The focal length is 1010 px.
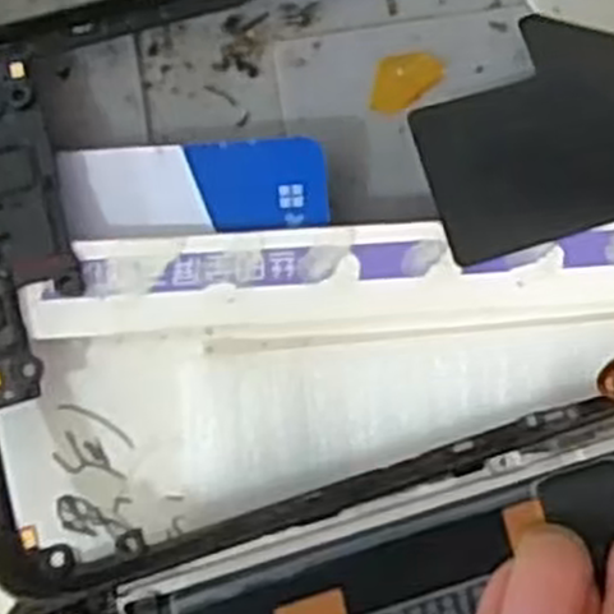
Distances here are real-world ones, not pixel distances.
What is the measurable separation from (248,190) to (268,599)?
0.178ft

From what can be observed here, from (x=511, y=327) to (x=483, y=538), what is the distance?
0.028m

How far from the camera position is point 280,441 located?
0.143 meters

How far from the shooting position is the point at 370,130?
152 millimetres

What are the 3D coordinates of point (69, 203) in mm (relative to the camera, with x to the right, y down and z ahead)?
(-33, -15, 146)

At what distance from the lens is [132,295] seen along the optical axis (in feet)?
0.470

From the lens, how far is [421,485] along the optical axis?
13.7 centimetres

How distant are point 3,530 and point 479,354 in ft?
0.213

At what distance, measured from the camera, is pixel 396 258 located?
141 millimetres

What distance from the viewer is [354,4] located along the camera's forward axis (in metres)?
0.153

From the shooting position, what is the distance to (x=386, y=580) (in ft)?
0.447

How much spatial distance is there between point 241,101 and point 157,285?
32mm

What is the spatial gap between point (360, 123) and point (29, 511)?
0.229ft

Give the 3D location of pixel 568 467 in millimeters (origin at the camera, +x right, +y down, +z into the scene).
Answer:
(35, 21, 136)

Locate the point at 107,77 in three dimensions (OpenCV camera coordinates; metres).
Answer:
(-0.030, -0.035, 0.154)

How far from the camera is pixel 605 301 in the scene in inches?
5.55

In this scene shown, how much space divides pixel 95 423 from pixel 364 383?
0.038 meters

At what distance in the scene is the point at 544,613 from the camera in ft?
0.409
